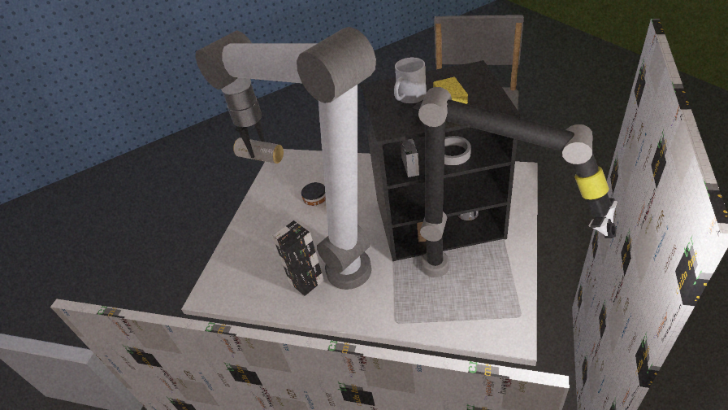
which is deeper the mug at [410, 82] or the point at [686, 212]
the mug at [410, 82]
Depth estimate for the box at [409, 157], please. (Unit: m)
1.26 metres
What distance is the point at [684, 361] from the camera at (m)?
2.01 metres
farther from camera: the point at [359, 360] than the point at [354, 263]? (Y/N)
N
